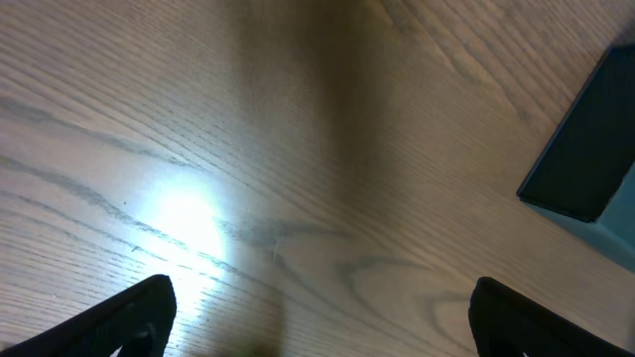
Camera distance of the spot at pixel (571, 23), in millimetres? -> 315 mm
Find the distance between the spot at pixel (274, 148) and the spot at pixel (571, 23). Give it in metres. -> 0.317 m
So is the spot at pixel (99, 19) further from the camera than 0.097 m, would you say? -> Yes
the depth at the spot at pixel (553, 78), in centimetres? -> 32.5 cm
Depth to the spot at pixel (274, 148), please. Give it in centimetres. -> 27.4 cm
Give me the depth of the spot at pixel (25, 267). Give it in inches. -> 9.8 in
